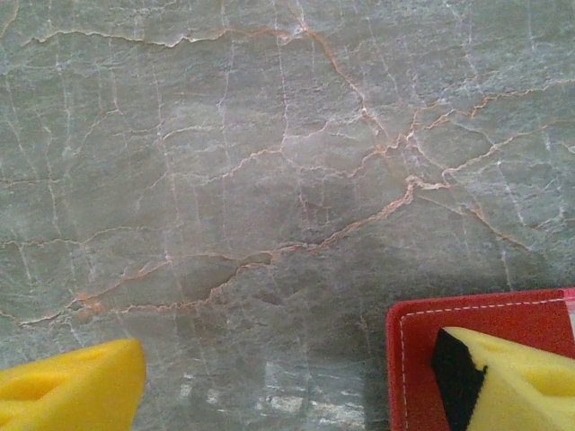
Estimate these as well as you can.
What is the depth value of point 287,232? Reply in plain English.
Looks like 123 mm.
From this vantage point, how far off is point 253,103? Reply in plain English.
The camera is 124 mm from point 253,103.
How far apart are point 543,329 and point 287,232 in real space, point to point? Reply in plain English.
Roughly 84 mm.
For this image, determine the depth of point 82,193. Reply in plain English.
Somewhere near 129 mm.
Tell me the distance from the camera to point 429,296. Reply in plain English.
About 120 mm from the camera.
